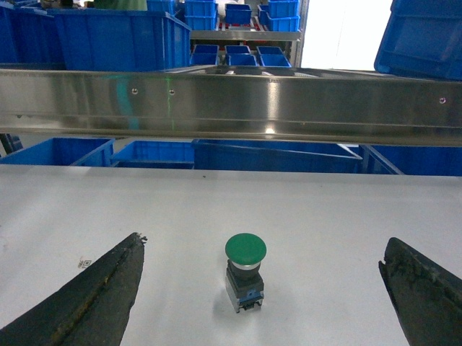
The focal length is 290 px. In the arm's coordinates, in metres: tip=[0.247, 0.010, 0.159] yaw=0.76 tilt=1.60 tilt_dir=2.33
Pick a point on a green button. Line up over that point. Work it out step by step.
Green button: at (245, 270)
Going straight down, the gripper lands: below the picture
Error right in the picture ≈ -0.001 m
Error up in the picture ≈ 0.110 m
Picture right, in the arm's axes = (cos(yaw), sin(yaw)) = (cos(0.76), sin(0.76)) = (0.725, 0.689)
Picture up, in the arm's axes = (-sin(yaw), cos(yaw)) = (-0.689, 0.725)
Move = error right × picture right + error up × picture up = -0.001 × (0.725, 0.689) + 0.110 × (-0.689, 0.725) = (-0.077, 0.079) m
New position = tip + move = (0.247, 0.010) + (-0.077, 0.079) = (0.170, 0.089) m
Distance to move = √((-0.077)² + 0.079²) = 0.110 m
Lined up before the move (within 0.02 m)? 0.110 ≥ 0.02, so no
